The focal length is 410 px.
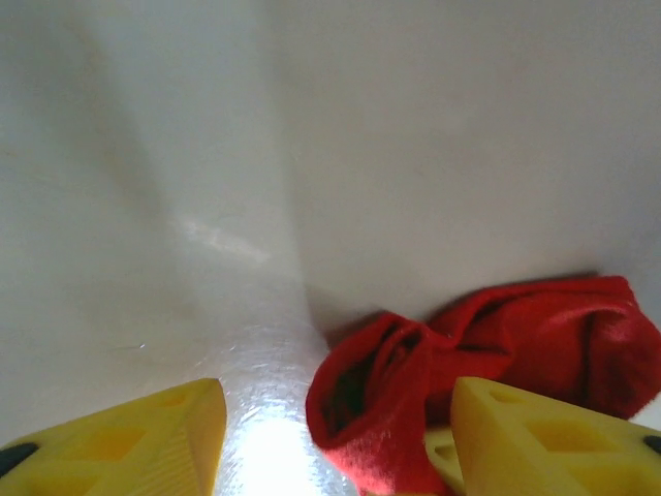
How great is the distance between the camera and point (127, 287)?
0.253ft

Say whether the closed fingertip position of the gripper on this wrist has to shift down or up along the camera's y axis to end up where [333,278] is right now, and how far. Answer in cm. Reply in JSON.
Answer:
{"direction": "up", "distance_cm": 2.8}

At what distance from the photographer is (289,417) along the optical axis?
0.416ft

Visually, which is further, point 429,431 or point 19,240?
point 429,431

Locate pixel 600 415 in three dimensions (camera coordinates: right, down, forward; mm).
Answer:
(47, 30, 71)

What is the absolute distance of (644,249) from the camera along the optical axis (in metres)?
0.138

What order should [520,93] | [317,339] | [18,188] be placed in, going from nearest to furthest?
[18,188], [520,93], [317,339]

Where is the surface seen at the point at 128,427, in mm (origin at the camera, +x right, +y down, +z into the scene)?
(-36, 32, 71)

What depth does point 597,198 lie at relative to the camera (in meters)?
0.111

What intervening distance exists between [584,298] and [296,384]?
90mm

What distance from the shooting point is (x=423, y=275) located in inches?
4.15

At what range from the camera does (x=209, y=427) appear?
0.084 meters

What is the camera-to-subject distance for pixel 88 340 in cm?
8.2

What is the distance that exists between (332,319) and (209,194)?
0.048 meters

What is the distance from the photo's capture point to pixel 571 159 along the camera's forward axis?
97mm

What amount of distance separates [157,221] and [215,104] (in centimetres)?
2.3

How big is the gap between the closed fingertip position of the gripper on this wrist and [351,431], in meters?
0.011

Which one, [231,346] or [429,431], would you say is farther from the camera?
[429,431]

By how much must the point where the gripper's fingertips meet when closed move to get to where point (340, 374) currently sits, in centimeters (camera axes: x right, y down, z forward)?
(0.1, -0.2, 1.2)

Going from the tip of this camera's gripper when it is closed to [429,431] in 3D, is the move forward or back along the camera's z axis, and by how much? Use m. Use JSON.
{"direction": "forward", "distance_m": 0.025}

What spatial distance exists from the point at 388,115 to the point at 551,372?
10.0cm

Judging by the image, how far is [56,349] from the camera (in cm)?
8.1

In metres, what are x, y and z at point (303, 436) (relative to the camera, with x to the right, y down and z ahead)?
(-0.009, 0.064, 0.137)

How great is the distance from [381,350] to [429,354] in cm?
1.2

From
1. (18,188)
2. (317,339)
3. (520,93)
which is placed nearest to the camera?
(18,188)

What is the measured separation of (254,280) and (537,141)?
7.0cm

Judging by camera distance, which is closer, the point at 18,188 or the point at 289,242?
the point at 18,188
